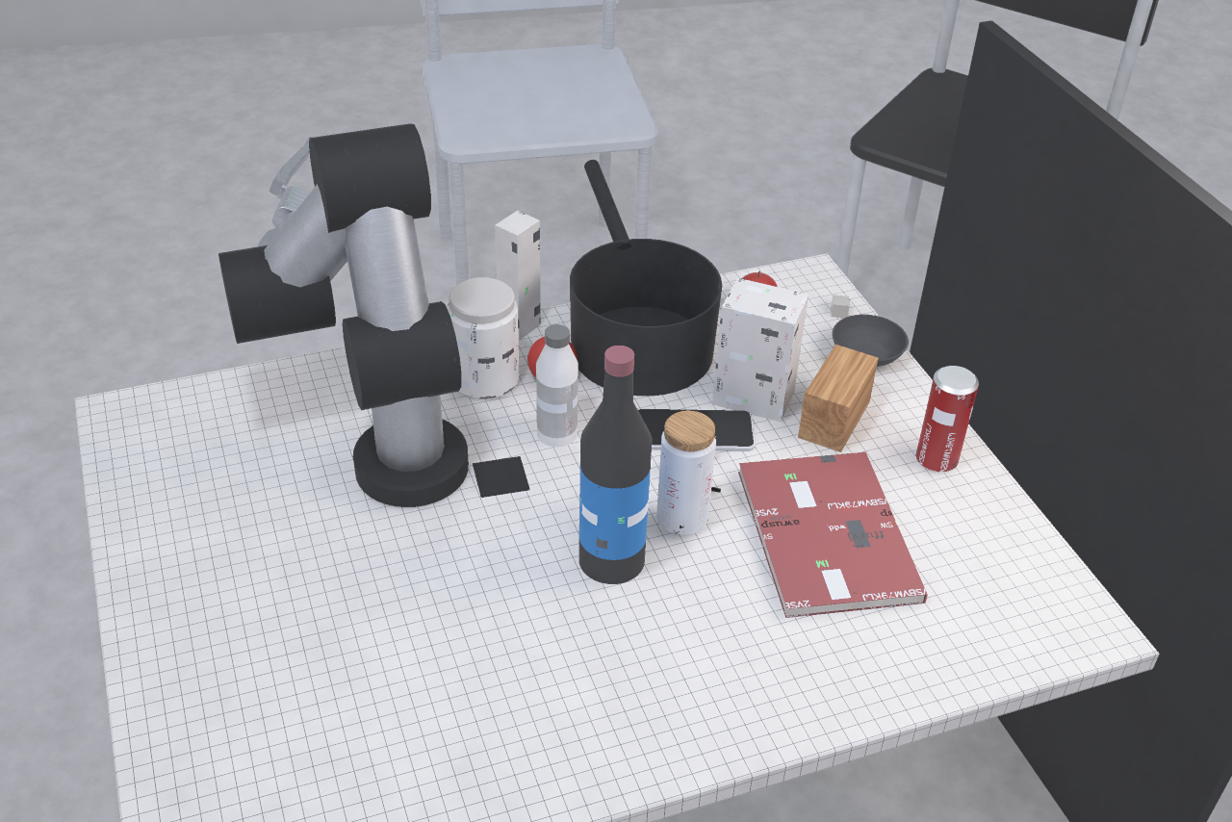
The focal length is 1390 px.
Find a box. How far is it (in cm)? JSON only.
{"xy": [521, 266], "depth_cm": 182.4}
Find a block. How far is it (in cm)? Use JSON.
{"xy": [839, 306], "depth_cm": 194.6}
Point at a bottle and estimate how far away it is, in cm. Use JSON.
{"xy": [556, 389], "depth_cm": 167.6}
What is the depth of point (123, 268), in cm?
315.5
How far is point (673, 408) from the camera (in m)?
1.800
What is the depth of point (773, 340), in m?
1.708
